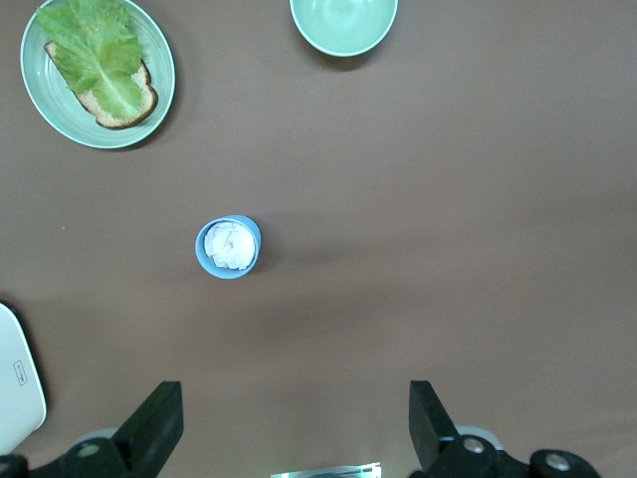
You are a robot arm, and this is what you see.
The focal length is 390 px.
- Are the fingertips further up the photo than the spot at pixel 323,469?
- yes
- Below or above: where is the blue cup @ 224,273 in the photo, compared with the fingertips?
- above
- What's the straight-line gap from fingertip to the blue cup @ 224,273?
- 35.5 cm
